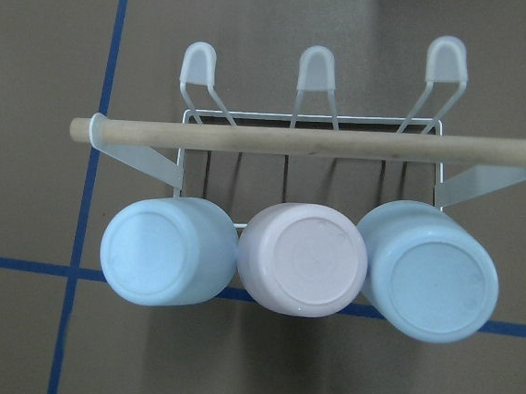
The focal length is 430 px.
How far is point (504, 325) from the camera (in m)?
0.340
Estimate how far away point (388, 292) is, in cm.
20.9
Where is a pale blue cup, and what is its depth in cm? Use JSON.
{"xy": [430, 282], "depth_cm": 20.5}
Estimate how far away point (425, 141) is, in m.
0.204
